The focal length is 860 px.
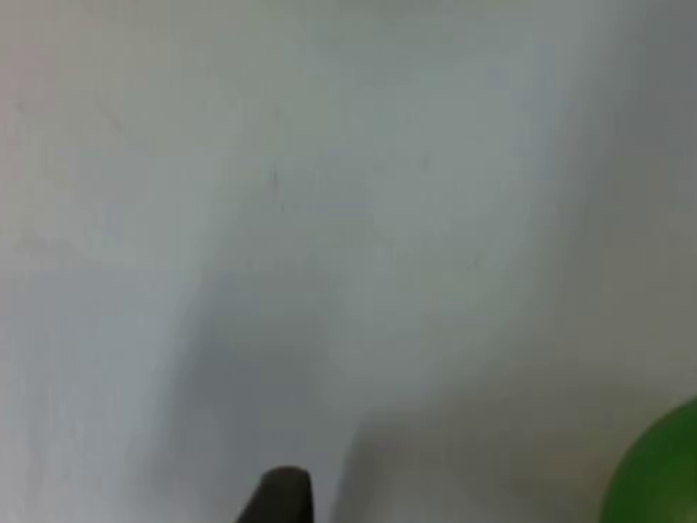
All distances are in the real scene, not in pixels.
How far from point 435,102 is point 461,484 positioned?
0.199ft

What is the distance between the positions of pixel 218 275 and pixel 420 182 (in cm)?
3.6

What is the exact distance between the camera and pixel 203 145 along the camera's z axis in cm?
14.1

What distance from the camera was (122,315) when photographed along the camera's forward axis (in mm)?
139

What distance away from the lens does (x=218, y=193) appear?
14.0 cm

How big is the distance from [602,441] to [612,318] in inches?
0.76

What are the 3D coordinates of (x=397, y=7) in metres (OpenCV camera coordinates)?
(0.008, -0.041, 0.141)

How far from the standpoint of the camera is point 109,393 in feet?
0.453

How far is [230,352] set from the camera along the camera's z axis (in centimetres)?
13.8

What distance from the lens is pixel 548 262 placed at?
136 mm

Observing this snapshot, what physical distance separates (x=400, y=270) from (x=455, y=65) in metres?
0.034

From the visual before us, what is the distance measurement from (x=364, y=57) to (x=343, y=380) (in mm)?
52

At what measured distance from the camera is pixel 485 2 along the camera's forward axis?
140mm

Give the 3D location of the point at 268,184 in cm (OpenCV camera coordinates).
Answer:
(-1.3, -1.2, 14.0)

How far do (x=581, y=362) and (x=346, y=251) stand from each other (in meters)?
0.041

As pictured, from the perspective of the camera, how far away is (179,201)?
0.459 ft

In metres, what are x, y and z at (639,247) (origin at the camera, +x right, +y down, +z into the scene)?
(0.046, -0.002, 0.136)

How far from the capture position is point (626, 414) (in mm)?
134
